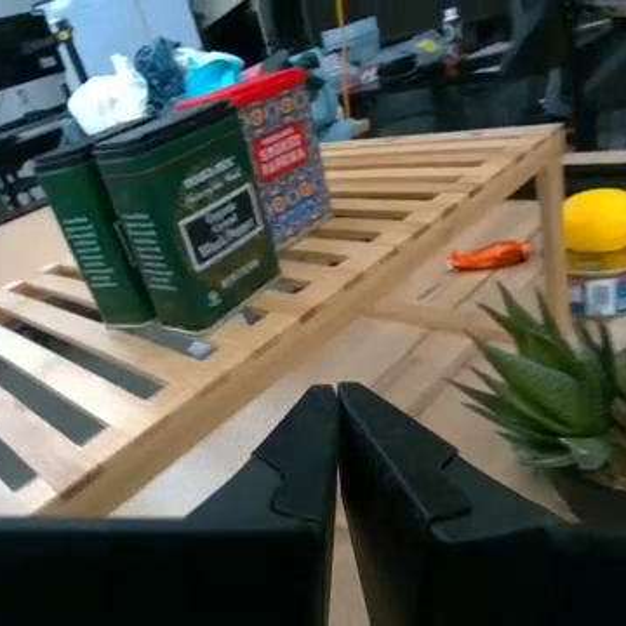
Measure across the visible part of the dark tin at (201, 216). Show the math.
Real span ≈ 6.1 cm
Opposite edges: (127, 243), (258, 197)
Apparent span = √((258 − 127)² + (243 − 197)²) = 139 px
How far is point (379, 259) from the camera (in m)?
0.262
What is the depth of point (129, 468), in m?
0.189
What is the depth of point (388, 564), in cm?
7.0
